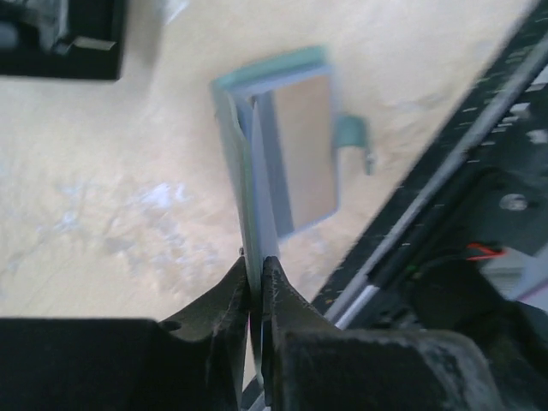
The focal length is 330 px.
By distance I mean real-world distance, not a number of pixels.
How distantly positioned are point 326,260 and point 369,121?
0.381 ft

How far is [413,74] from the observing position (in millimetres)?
199

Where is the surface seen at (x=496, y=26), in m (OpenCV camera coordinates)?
(0.127, -0.106, 0.192)

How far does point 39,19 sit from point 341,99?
0.15 meters

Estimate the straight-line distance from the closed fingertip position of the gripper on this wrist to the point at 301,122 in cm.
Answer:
9.5

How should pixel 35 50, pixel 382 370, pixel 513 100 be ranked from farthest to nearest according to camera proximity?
pixel 513 100 > pixel 35 50 > pixel 382 370

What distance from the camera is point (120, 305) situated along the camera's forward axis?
0.854 ft

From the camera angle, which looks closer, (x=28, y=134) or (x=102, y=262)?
(x=28, y=134)

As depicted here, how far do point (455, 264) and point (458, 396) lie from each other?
261 mm

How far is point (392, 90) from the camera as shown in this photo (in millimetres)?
203

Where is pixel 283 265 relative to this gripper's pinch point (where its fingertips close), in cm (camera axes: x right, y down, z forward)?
(1.3, 2.1, 11.8)

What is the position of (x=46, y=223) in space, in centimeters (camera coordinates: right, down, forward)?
(-14.9, 1.0, 21.3)

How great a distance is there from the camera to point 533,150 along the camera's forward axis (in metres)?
0.24

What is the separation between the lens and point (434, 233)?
26.8 cm

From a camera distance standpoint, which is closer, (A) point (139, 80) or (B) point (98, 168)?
(A) point (139, 80)

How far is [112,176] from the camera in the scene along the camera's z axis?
0.20 m

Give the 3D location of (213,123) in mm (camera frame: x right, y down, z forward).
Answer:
(-38, -50, 196)

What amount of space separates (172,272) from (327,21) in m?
0.20

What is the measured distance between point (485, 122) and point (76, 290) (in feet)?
1.04

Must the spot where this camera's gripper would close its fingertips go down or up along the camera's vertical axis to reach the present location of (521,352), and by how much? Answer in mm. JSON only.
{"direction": "down", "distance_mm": 49}

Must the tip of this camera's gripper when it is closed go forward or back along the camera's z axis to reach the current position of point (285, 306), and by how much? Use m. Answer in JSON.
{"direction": "back", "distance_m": 0.056}

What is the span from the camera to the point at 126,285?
25.1 cm

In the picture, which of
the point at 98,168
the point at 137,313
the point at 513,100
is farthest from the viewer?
the point at 137,313

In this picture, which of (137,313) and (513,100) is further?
(137,313)

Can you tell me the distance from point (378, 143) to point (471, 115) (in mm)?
66

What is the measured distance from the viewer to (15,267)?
0.23 meters

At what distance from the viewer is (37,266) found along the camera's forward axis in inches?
9.01
